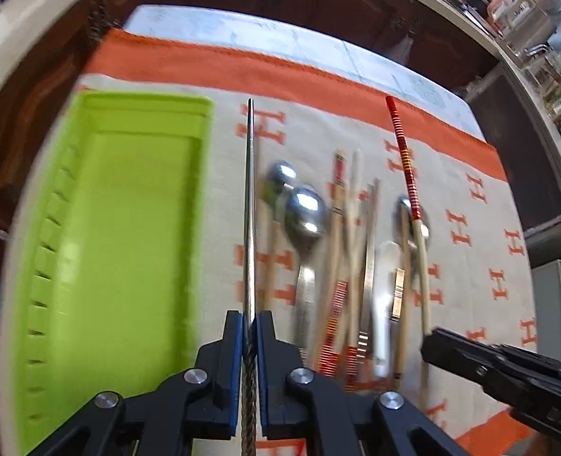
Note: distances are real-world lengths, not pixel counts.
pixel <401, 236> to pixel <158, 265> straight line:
9.0 inches.
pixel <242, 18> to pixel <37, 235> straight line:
16.1 inches.
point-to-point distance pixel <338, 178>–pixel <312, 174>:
1.1 inches.
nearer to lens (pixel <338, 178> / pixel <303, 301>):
Pixel <303, 301>.
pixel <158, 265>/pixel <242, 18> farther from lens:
Pixel <242, 18>.
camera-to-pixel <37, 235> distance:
5.6 inches.
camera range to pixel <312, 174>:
10.9 inches.
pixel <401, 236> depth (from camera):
11.0 inches.
